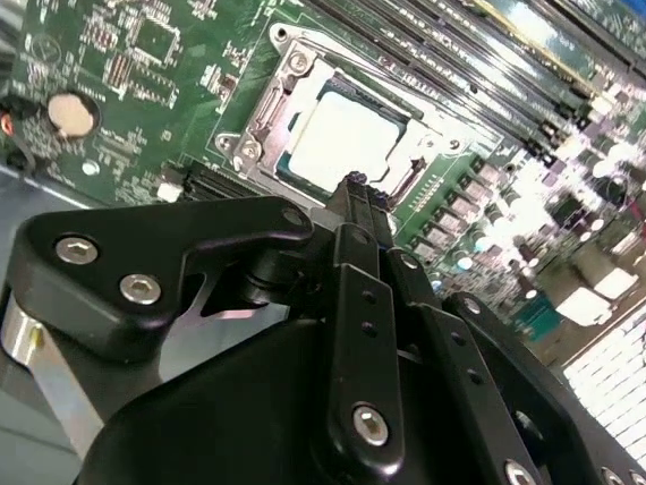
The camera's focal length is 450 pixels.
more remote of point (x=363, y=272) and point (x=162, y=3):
point (x=162, y=3)
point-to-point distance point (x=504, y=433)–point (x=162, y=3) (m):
0.20
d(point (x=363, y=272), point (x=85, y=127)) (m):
0.17
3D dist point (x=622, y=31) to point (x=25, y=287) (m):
0.23
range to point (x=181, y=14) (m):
0.18
